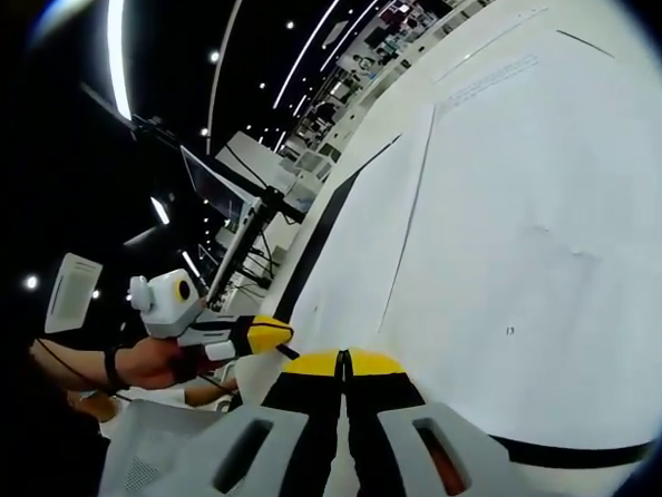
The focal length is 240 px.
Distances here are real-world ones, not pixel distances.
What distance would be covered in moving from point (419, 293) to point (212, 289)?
487 mm

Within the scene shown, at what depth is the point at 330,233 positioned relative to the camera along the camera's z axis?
0.328m

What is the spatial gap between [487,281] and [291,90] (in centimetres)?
631.0

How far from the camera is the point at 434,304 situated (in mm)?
96

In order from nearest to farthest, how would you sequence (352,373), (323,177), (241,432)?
(241,432) → (352,373) → (323,177)

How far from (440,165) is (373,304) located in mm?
112

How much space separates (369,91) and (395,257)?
2.868 metres

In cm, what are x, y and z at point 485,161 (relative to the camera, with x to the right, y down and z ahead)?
(9.0, -5.2, 11.0)

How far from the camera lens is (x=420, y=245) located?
0.129 m

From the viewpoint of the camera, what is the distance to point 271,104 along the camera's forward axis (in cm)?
485.8

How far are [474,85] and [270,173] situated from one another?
4.634 metres

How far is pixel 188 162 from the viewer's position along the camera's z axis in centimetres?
50.7

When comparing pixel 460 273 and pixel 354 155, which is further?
pixel 354 155

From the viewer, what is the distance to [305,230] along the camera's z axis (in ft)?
1.745

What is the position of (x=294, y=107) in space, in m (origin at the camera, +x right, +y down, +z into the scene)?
(-0.948, -3.594, 5.211)

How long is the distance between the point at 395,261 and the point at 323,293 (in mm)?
100

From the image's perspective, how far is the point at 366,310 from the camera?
0.143 meters

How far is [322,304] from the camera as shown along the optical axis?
21.4 cm

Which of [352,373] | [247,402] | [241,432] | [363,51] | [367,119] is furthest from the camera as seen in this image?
[363,51]

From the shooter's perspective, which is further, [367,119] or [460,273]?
[367,119]

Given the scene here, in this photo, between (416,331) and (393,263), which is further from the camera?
(393,263)

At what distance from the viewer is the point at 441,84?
0.914ft

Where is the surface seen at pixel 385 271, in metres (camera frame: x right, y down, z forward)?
(0.035, 0.015, 0.149)
